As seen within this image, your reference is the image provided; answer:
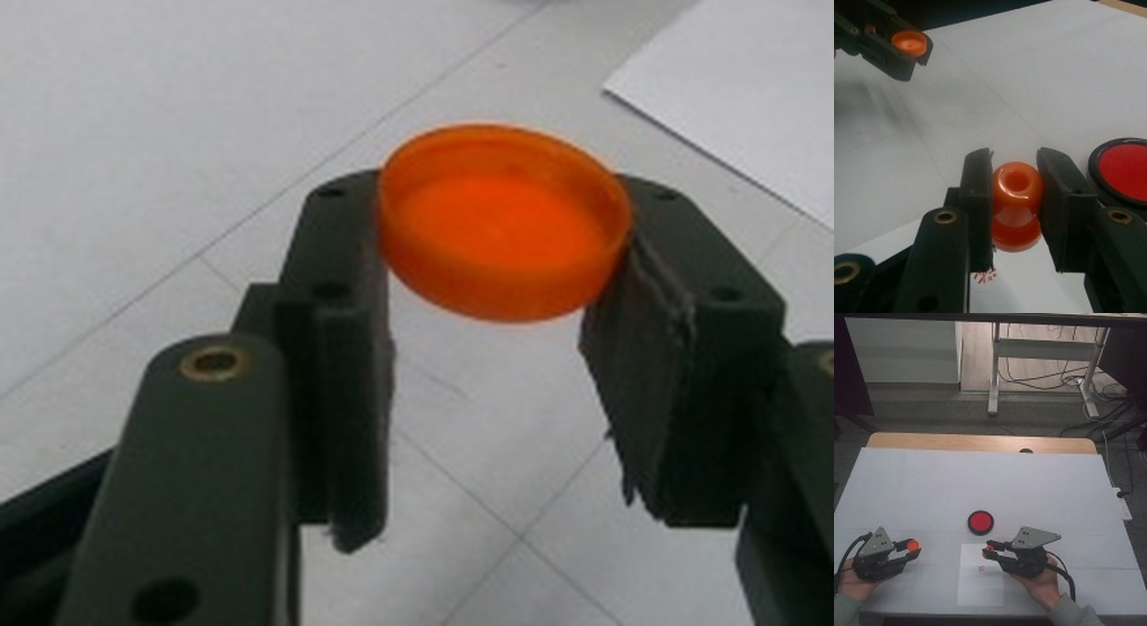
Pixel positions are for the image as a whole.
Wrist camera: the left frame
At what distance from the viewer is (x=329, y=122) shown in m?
0.204

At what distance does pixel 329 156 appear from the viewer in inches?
7.80

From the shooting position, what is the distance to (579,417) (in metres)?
0.160

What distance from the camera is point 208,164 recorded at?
7.72 inches

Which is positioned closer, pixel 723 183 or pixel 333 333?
pixel 333 333

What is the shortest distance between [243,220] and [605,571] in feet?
0.354

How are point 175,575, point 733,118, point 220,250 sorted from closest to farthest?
point 175,575 < point 220,250 < point 733,118

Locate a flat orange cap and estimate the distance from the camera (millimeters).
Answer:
[504, 220], 83 millimeters

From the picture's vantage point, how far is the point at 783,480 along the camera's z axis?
67mm

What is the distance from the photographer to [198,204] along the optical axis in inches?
7.45

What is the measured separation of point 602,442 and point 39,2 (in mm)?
194

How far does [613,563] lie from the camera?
0.144 metres

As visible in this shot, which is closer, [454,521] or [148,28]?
[454,521]

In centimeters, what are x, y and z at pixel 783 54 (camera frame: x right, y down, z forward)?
(9.9, -7.0, 21.8)

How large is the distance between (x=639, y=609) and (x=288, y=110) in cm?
14.1

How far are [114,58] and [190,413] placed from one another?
7.08 inches

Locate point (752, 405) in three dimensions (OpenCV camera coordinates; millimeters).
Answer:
(29, 8, 70)

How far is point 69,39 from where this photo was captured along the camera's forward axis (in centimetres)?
22.1
